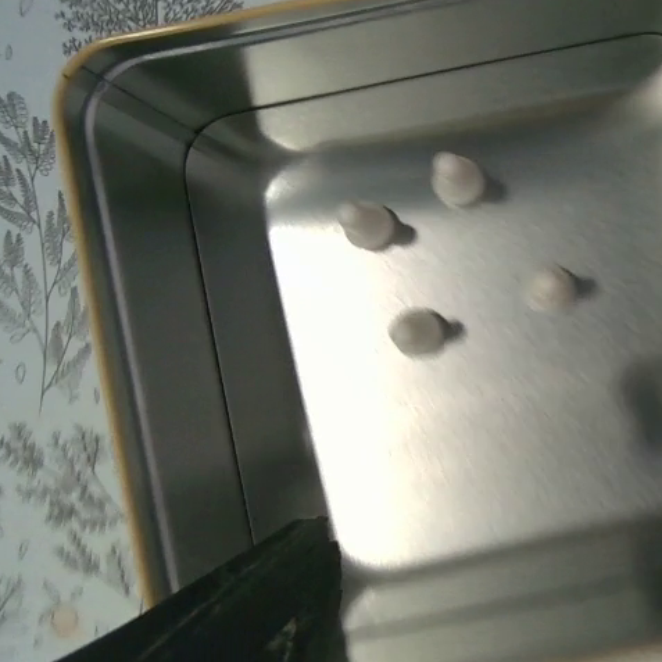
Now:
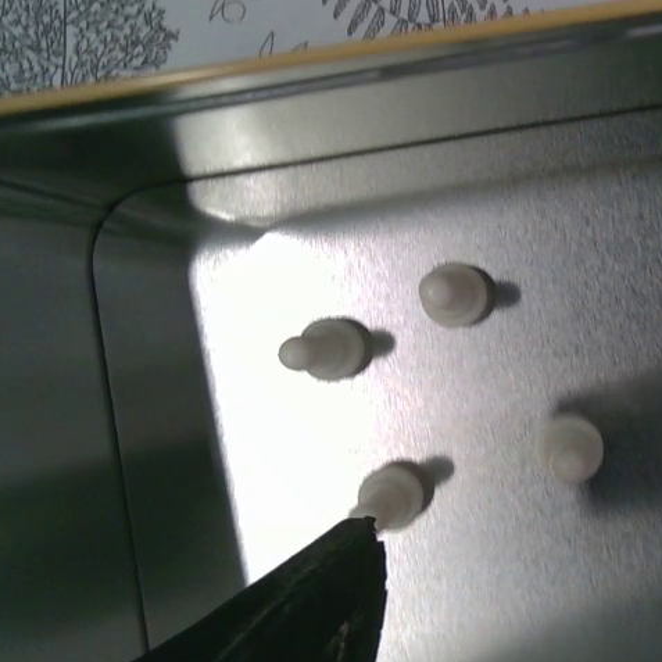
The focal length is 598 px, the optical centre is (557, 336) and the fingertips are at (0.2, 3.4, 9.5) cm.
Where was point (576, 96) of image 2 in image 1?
[541, 30]
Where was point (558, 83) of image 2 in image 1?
[526, 18]
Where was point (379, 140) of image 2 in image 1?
[397, 71]
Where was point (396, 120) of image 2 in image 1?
[409, 52]
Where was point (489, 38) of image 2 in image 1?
out of view
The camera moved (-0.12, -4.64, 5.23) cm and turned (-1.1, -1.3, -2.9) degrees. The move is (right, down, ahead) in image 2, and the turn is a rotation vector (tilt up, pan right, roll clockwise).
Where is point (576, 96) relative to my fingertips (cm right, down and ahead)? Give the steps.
Same point in image 1: (541, 30)
Lens distortion: small
With the camera's turn undone = (541, 30) rotated by (1.1, 1.3, 2.9) degrees = (570, 15)
Disparity in y = 15 - 96 = -81 px
Pixels from centre = 15 - 336 = -321 px
Depth = (focal length * move down - pixels from centre * move ahead) / disparity = (598 * (-4.64) - (-321) * 5.23) / (-81) = (-2774.72 - (-1678.83)) / (-81) = -1095.89 / (-81) = 13.5 cm
Right of the camera = (x - centre x) * depth / focal length = (576 - 557) * 13.5 / 598 = 0.4 cm
Down from the camera = (y - centre y) * depth / focal length = (96 - 336) * 13.5 / 598 = -5.4 cm
Offset = (right, down, depth) - fingertips = (0.4, -5.4, 13.5) - (0.2, 3.4, 9.5) = (0.2, -8.8, 4.0) cm
Is that point where the fingertips would close? no
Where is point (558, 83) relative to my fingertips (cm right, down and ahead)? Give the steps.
Same point in image 1: (526, 18)
Lens distortion: small
With the camera's turn undone = (526, 18) rotated by (1.1, 1.3, 2.9) degrees = (556, 2)
Disparity in y = 2 - 83 = -81 px
Pixels from centre = 2 - 336 = -334 px
Depth = (focal length * move down - pixels from centre * move ahead) / disparity = (598 * (-4.64) - (-334) * 5.23) / (-81) = (-2774.72 - (-1746.82)) / (-81) = -1027.9 / (-81) = 12.7 cm
Right of the camera = (x - centre x) * depth / focal length = (558 - 557) * 12.7 / 598 = 0.0 cm
Down from the camera = (y - centre y) * depth / focal length = (83 - 336) * 12.7 / 598 = -5.4 cm
Offset = (right, down, depth) - fingertips = (0.0, -5.4, 12.7) - (0.2, 3.4, 9.5) = (-0.2, -8.8, 3.2) cm
Is that point where the fingertips would close? no
